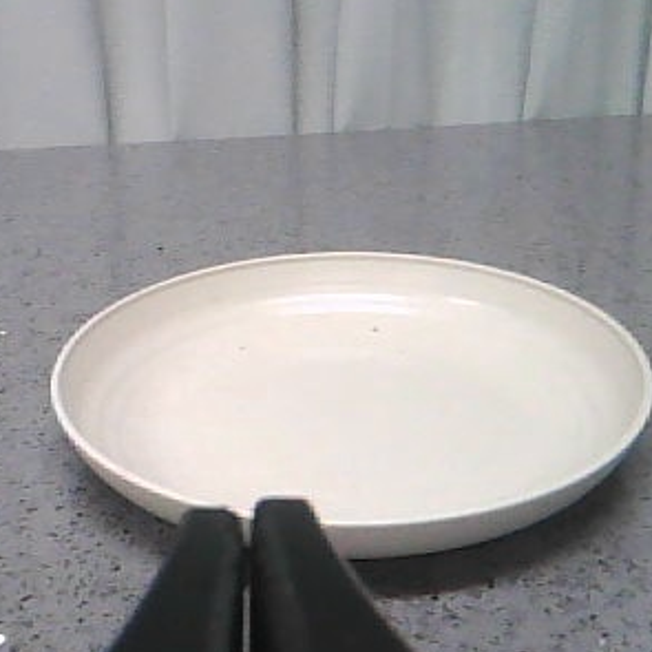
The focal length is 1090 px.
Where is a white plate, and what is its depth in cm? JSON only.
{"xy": [440, 401], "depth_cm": 38.7}
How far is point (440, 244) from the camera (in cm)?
55.3
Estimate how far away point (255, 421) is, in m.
0.379
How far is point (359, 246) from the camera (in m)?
0.555
